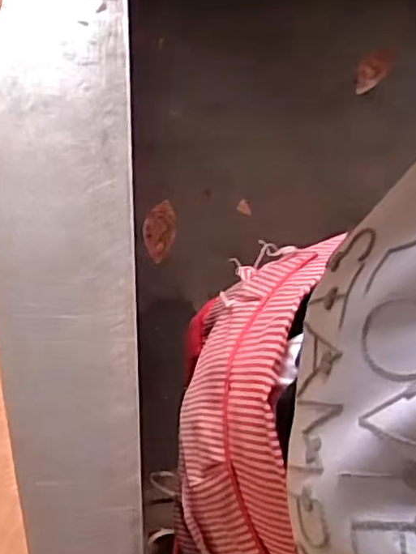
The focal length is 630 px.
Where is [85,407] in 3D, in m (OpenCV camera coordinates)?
(-0.137, 0.144, 0.679)

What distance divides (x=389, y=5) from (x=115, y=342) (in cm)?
137.5

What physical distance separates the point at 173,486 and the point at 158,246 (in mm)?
573

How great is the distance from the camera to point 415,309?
11.11 inches

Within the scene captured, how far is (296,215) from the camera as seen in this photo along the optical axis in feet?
5.306

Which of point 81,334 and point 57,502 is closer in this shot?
point 57,502

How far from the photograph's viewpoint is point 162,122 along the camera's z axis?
63.28 inches

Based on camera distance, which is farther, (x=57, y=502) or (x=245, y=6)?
(x=245, y=6)

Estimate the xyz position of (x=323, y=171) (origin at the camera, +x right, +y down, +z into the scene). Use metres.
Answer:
(0.291, -0.275, 1.663)

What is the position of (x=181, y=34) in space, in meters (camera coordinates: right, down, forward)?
(-0.076, -0.637, 1.632)

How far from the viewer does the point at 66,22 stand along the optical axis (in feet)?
2.771

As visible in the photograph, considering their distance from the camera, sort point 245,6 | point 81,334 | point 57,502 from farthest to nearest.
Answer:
1. point 245,6
2. point 81,334
3. point 57,502

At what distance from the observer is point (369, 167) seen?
166.7 centimetres

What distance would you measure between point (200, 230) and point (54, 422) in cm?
97.8

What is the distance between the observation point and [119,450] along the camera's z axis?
673 millimetres

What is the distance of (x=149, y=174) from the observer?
159.1cm

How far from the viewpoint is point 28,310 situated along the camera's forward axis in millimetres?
701

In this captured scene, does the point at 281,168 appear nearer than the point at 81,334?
No

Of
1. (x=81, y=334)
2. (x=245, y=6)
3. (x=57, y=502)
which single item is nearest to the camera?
(x=57, y=502)

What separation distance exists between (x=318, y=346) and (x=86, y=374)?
422 mm

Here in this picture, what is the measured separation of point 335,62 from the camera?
1705 mm

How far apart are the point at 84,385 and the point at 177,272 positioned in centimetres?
87.0

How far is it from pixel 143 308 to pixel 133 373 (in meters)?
0.797
